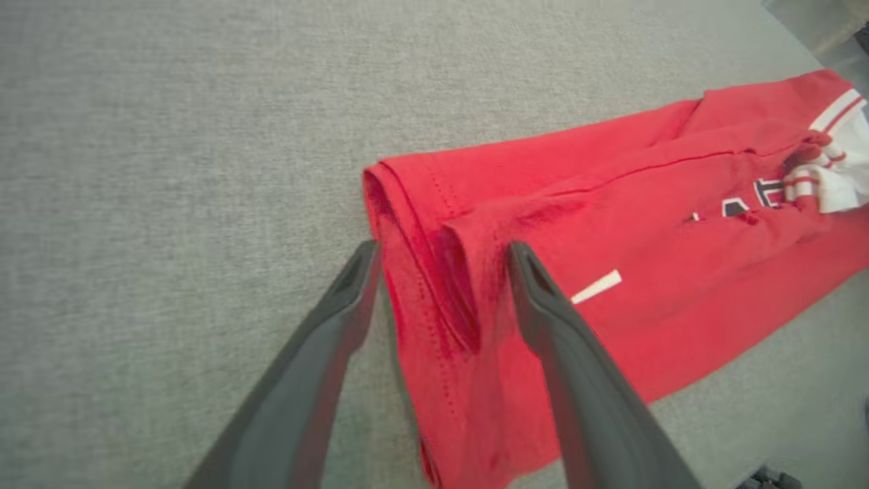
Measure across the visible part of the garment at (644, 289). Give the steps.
Real size ≈ 13.5 cm
Opposite edges: (609, 121), (666, 394)
Apparent size = √((666 − 609)² + (394 − 121)²) = 279 px
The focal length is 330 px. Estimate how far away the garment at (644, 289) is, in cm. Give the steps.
Depth = focal length × real size ÷ apparent size = 330 × 13.5 ÷ 279 = 16.0 cm
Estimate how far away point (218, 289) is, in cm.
10.7
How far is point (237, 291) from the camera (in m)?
0.108
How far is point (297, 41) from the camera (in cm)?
15.1
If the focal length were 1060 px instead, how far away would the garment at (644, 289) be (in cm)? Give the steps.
Depth = focal length × real size ÷ apparent size = 1060 × 13.5 ÷ 279 = 51.3 cm
